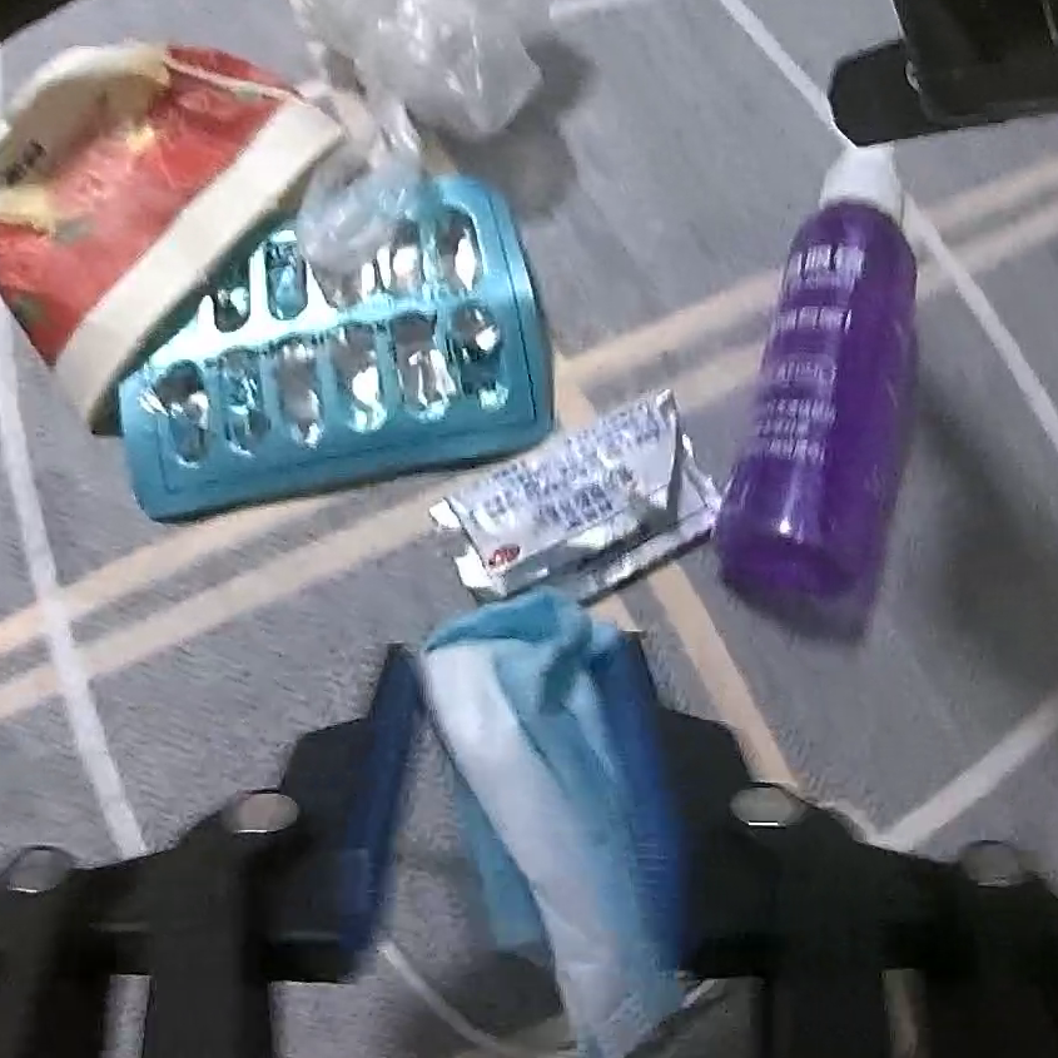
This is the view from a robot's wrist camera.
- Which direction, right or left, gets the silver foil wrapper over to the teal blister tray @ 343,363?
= left
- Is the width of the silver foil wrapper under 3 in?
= yes
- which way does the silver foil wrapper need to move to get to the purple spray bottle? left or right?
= right
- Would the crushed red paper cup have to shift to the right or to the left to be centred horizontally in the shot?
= right
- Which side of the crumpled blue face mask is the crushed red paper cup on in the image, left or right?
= left
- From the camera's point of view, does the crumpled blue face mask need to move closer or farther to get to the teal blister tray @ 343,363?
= farther
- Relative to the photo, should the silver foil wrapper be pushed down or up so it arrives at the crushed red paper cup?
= up
